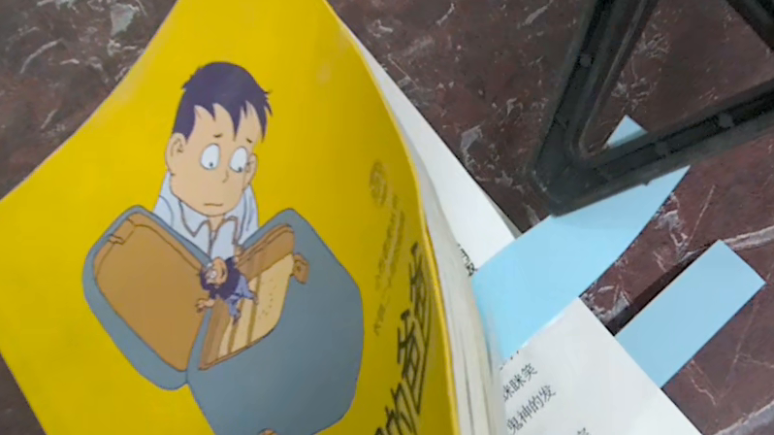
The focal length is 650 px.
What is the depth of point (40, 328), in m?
0.207
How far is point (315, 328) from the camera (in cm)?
17.9
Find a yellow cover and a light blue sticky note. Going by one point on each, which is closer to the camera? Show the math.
Yellow cover: pixel (244, 400), depth ≈ 18.4 cm
Light blue sticky note: pixel (677, 323), depth ≈ 20.8 cm
Comparison: 18.4 < 20.8
Answer: yellow cover
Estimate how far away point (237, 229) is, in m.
0.194
